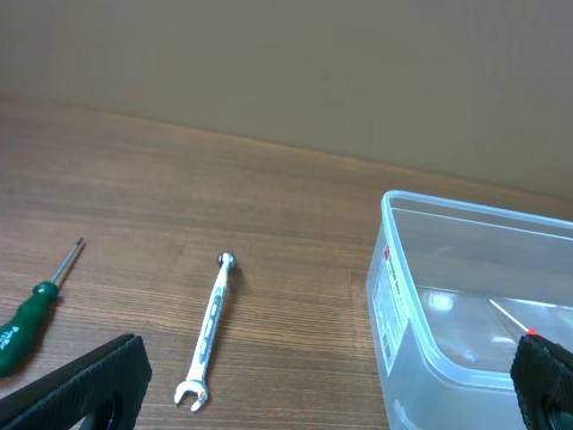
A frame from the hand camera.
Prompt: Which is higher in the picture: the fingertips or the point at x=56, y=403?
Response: the fingertips

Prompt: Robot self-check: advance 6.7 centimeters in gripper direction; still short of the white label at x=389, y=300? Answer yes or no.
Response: yes

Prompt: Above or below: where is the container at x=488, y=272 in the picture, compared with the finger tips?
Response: above

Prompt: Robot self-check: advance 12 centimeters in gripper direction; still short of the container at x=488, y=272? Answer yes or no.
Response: yes

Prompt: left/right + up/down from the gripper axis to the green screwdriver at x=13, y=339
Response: left by 20.0 centimeters / down by 10.3 centimeters

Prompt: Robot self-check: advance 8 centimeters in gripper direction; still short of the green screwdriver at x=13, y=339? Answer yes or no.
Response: yes

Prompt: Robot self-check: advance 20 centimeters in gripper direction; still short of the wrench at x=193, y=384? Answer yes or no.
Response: no

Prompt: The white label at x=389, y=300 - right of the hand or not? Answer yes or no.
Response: yes

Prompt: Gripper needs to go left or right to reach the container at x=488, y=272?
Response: right

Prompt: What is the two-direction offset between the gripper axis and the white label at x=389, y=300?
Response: right by 3.9 centimeters / down by 10.0 centimeters

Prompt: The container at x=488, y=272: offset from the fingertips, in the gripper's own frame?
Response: right by 15.2 centimeters / down by 14.5 centimeters / forward by 24.6 centimeters

